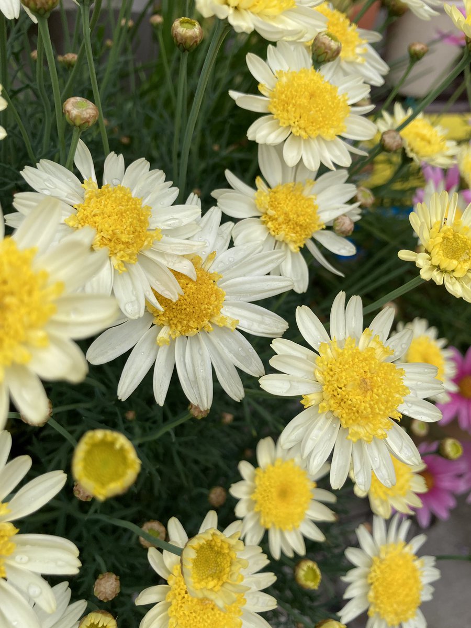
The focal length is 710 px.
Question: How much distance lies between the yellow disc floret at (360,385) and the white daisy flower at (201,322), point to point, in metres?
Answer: 0.036 m

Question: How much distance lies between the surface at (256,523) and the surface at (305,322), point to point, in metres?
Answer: 0.061 m

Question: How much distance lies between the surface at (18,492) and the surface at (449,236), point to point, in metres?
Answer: 0.103 m

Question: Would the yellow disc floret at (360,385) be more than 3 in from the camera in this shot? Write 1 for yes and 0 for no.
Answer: 1

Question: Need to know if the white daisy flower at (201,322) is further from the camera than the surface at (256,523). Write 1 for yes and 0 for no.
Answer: 0

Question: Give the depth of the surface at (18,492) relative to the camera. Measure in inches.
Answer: 5.2 in

